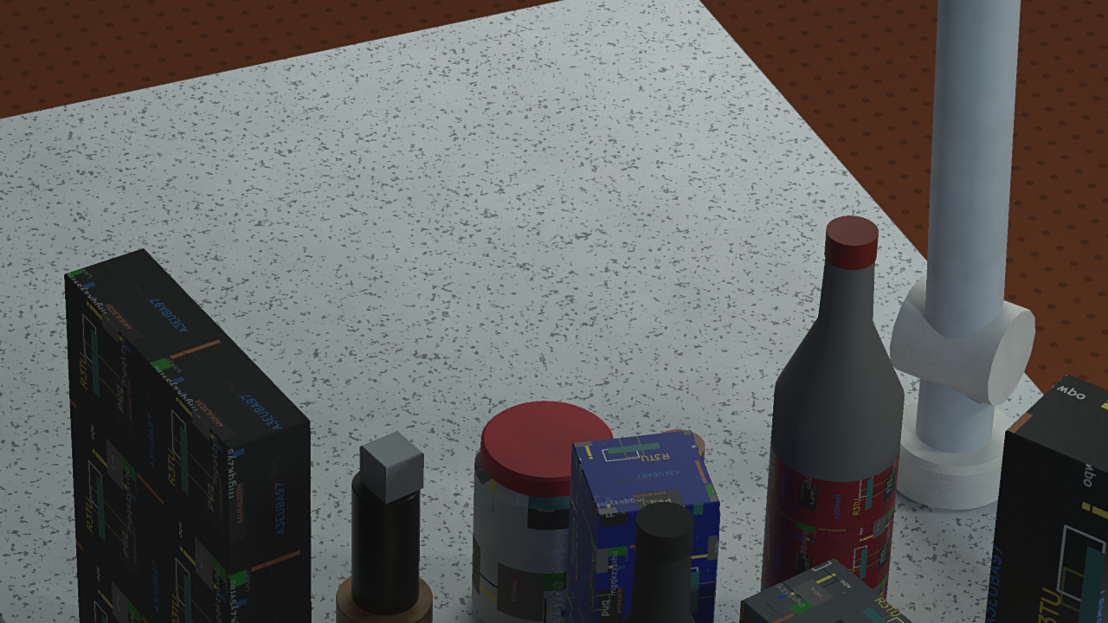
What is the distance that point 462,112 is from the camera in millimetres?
3224

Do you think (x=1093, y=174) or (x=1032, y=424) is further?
(x=1093, y=174)

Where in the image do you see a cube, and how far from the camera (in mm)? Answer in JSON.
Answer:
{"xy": [391, 467], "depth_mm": 2612}

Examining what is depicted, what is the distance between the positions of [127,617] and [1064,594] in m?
0.541

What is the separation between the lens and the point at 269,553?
2.482 metres

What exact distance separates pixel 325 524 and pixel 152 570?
28.0 centimetres

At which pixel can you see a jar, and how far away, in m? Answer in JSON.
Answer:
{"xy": [525, 510], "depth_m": 2.684}

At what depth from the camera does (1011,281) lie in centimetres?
453.5

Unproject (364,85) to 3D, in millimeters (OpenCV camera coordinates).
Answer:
(-135, -162, 3249)

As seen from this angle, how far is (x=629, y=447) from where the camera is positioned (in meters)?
2.565

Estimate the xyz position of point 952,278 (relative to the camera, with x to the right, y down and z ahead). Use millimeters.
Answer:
(243, -20, 2775)

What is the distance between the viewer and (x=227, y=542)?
246.4 cm

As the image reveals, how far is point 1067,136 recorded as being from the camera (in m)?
4.753

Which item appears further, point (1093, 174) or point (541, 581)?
point (1093, 174)

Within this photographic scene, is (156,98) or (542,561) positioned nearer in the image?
(542,561)

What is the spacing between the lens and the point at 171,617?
2.567 metres

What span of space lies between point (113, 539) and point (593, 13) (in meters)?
0.855

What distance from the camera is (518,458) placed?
268.9 cm

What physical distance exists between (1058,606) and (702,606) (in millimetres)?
218
